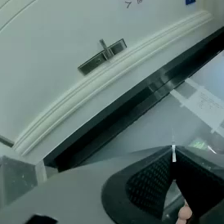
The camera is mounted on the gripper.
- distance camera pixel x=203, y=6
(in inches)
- The camera is 24.5 inches from pixel x=203, y=6.
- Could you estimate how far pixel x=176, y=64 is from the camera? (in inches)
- That's 35.7 inches.
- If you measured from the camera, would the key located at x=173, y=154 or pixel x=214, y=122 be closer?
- The key located at x=173, y=154 sits closer.
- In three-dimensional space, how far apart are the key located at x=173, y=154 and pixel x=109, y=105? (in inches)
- Estimated: 36.9 inches.
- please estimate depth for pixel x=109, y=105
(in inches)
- Close to 40.4 inches.
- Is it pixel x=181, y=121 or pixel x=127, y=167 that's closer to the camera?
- Going with pixel x=127, y=167.
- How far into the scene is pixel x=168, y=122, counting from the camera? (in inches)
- 34.1 inches.
